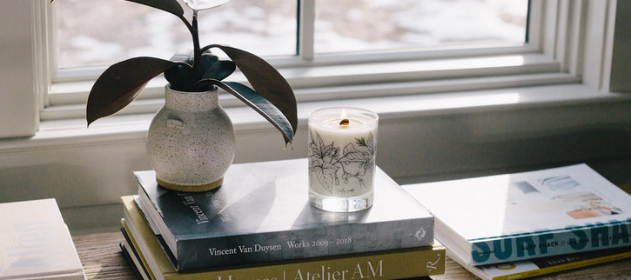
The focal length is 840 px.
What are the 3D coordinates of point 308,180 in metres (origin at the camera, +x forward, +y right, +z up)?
(1.11, -0.01, -0.05)

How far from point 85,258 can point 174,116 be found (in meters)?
0.26

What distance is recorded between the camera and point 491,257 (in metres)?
1.12

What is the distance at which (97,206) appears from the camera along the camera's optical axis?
4.30 ft

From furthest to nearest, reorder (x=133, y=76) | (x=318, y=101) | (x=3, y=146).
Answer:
1. (x=318, y=101)
2. (x=3, y=146)
3. (x=133, y=76)

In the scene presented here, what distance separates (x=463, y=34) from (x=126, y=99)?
0.86 meters

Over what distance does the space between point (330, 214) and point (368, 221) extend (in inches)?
1.9

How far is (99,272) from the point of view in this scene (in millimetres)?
1113

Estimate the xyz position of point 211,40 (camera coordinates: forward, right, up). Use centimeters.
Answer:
(147, -18, 18)

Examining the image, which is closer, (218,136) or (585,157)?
(218,136)

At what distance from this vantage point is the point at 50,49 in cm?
133

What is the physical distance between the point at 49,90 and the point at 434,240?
26.0 inches

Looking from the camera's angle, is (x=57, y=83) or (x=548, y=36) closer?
(x=57, y=83)

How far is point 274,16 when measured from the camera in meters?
1.50

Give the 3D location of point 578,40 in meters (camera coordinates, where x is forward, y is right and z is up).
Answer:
(1.58, 0.49, 0.18)

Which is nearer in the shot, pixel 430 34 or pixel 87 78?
pixel 87 78

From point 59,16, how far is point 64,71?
9cm

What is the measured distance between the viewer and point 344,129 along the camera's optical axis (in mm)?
1034

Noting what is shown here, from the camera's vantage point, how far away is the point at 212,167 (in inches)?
41.7

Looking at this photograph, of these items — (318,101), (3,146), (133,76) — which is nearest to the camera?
(133,76)

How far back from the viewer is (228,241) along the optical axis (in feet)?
3.14

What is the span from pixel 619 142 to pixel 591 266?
503 millimetres

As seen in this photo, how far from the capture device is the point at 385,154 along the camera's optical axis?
1.45 m
